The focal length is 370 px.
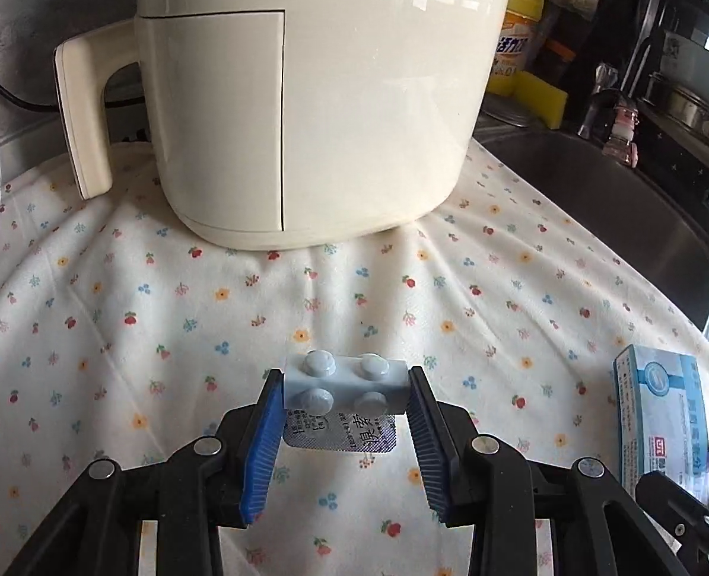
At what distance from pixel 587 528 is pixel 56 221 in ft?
1.055

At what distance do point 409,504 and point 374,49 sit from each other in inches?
7.36

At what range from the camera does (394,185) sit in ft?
0.641

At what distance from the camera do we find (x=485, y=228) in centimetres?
24.4

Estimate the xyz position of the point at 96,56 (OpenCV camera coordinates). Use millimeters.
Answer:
(-142, -129, 133)

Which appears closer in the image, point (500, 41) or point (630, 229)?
point (500, 41)

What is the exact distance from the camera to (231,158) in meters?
0.149

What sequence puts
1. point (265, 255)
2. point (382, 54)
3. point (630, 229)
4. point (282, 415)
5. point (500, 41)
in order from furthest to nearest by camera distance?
point (630, 229), point (500, 41), point (265, 255), point (382, 54), point (282, 415)

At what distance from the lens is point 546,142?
0.439m

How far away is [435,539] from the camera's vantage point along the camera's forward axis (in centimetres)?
12.1

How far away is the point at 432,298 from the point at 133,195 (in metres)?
0.209

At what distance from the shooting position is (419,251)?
21.7 centimetres

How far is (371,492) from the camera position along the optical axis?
0.432 feet

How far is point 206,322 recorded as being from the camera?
17.4 centimetres

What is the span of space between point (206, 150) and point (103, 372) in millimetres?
115

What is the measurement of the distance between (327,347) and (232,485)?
111 mm

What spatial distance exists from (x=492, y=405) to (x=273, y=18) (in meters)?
0.193

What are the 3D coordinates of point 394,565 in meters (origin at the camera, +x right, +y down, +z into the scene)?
(0.017, 0.109, 0.113)

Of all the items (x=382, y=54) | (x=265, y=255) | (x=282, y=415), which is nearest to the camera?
(x=282, y=415)

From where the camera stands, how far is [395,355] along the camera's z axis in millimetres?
171

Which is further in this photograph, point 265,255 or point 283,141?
point 265,255

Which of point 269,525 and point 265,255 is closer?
point 269,525

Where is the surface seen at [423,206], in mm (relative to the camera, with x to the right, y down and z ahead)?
(45, -52, 228)
